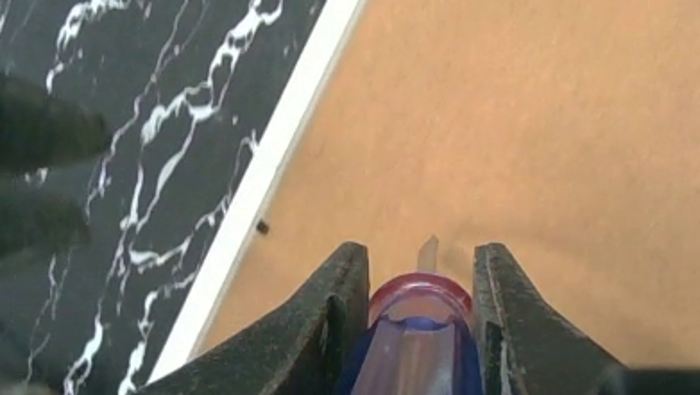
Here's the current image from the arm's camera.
Question: Can you tell if the surface at <516, 295> is more than 15 cm away from the camera?
A: Yes B: No
Answer: B: No

Question: Would you say the surface at <392, 247> is behind the surface at <582, 243>, depth-wise, from the camera's view?
A: Yes B: No
Answer: A: Yes

Question: Work out how far the surface at <477, 33> is from the camera's viewpoint.
A: 27 cm B: 17 cm
Answer: A: 27 cm

Question: how far is it the surface at <477, 33> to the surface at <392, 247>
A: 8 cm B: 12 cm
Answer: A: 8 cm

